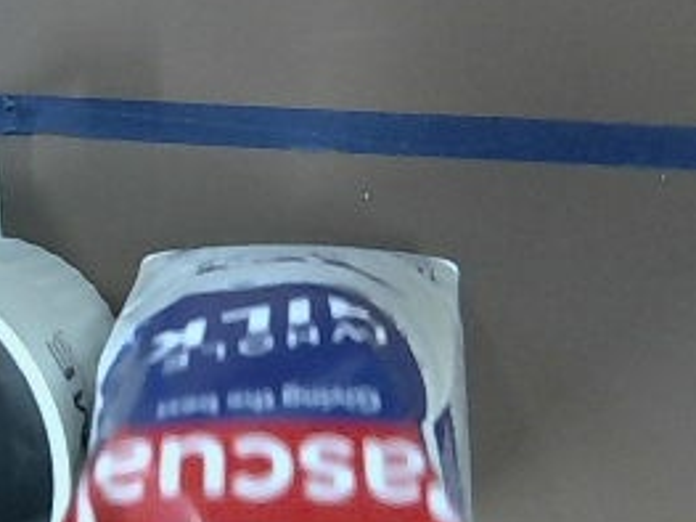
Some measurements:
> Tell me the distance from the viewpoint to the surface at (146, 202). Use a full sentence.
The z-distance from the camera to the surface at (146, 202) is 12.0 in.
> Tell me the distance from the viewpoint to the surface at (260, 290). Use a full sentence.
The z-distance from the camera to the surface at (260, 290) is 7.1 in.
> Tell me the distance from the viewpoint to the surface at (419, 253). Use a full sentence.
The z-distance from the camera to the surface at (419, 253) is 12.0 in.
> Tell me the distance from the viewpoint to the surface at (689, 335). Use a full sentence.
The z-distance from the camera to the surface at (689, 335) is 12.1 in.
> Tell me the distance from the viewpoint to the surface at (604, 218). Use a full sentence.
The z-distance from the camera to the surface at (604, 218) is 12.0 in.
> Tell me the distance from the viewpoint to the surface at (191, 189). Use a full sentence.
The z-distance from the camera to the surface at (191, 189) is 12.0 in.
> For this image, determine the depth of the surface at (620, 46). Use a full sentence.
The picture puts the surface at (620, 46) at a depth of 11.9 in.
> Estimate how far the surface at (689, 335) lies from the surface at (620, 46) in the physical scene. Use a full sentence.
The distance from the surface at (620, 46) to the surface at (689, 335) is 2.8 in.
